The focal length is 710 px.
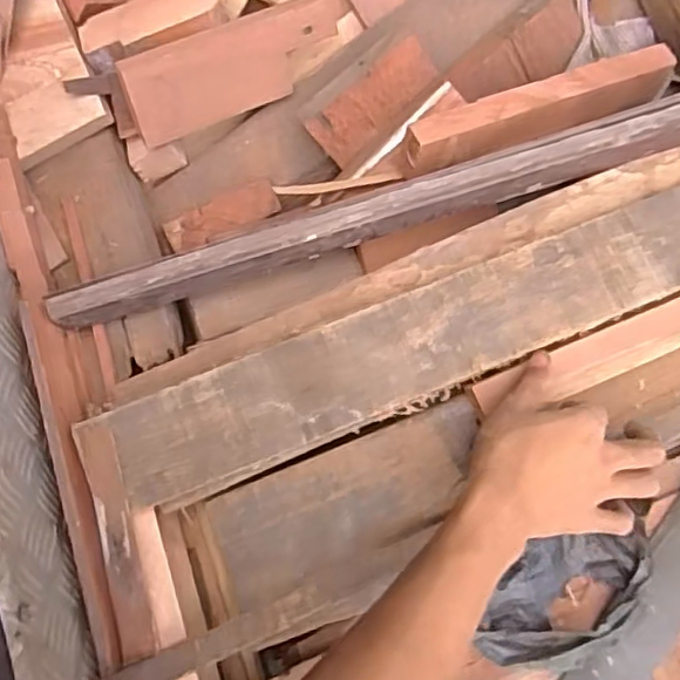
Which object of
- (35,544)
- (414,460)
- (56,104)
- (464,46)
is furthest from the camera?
(464,46)

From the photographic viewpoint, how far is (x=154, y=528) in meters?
0.518

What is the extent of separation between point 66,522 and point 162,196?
0.324 m

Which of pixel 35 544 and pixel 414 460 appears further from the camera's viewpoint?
pixel 414 460

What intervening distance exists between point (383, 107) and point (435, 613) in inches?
16.86

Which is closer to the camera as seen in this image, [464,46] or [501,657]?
[501,657]

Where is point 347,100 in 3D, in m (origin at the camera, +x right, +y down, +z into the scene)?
(0.005, -0.214, 0.622)

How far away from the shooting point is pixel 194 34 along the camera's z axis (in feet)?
1.975

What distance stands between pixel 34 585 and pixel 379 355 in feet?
0.935

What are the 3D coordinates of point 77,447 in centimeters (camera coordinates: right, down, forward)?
(-19.0, 7.6, 50.7)

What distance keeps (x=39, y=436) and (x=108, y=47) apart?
343 mm

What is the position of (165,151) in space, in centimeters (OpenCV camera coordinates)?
(-16.3, -17.5, 64.0)

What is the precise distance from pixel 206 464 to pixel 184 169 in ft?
0.996

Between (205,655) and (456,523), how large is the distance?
0.200 metres

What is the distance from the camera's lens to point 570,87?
1.965 ft

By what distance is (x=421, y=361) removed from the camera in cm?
54.0

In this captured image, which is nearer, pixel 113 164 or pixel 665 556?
pixel 665 556

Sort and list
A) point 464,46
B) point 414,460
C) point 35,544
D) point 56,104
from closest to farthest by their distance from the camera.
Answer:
point 35,544 < point 414,460 < point 56,104 < point 464,46

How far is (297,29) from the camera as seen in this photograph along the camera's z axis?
2.016 ft

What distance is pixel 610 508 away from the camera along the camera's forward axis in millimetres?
504

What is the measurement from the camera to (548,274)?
0.565m

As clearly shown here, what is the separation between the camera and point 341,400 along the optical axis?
0.532m

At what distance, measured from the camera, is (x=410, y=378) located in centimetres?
53.7
